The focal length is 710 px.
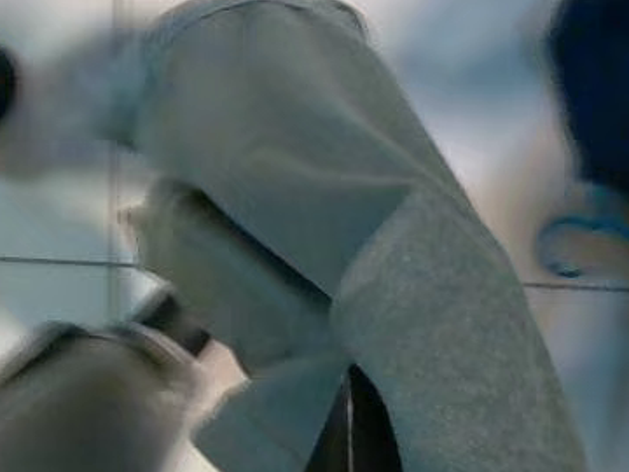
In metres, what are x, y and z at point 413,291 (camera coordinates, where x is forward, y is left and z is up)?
(0.090, -0.013, -0.007)

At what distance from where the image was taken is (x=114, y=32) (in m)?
0.630

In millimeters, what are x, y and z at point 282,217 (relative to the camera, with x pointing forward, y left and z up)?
(142, 6, 4)

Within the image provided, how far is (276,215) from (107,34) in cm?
54.5

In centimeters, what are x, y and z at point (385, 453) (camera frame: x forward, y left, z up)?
(7.9, -0.8, -2.5)

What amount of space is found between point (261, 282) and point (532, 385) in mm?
86

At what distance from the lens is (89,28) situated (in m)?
0.632

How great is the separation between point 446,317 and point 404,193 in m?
0.028

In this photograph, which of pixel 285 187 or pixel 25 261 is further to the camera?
pixel 25 261

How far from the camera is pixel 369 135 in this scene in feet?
0.449

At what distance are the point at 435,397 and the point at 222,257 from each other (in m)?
0.100

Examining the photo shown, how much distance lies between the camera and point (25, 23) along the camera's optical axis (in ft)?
2.061

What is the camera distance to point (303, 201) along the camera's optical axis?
136 millimetres

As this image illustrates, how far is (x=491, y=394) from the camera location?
0.080 m

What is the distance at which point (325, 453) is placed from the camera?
8.1 cm

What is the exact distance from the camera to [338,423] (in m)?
0.082

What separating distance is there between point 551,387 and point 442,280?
19 millimetres

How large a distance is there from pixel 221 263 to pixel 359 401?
9.4 cm

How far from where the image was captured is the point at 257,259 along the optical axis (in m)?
0.162
